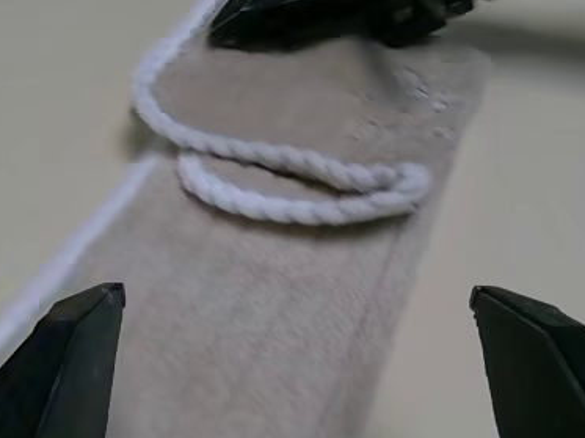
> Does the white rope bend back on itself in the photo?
Yes, the white rope bends back on itself.
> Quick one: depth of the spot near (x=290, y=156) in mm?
244 mm
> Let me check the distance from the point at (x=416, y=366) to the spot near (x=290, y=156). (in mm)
92 mm
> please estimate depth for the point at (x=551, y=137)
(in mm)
301 mm
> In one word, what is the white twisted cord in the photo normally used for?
Tying
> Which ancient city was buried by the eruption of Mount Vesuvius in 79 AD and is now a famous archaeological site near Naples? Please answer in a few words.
The city of Pompeii
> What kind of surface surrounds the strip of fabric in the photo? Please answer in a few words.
A plain, cream-coloured surface
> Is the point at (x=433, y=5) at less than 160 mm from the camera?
No
